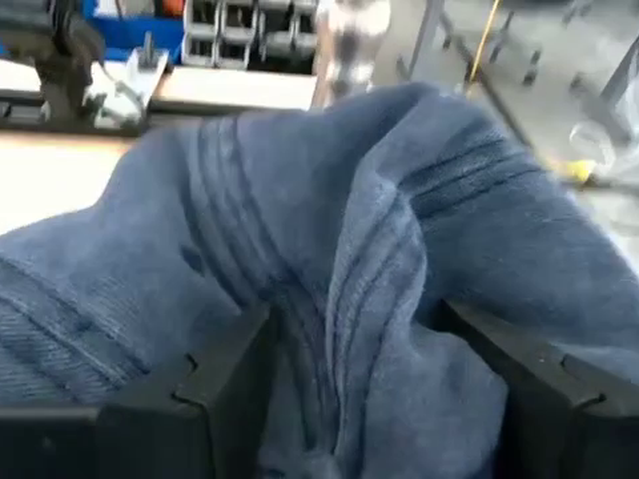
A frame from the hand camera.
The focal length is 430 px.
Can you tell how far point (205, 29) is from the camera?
~201.6 cm

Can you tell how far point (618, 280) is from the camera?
~8.9 cm

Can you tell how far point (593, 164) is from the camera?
~207.3 cm

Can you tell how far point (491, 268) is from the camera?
~9.6 cm

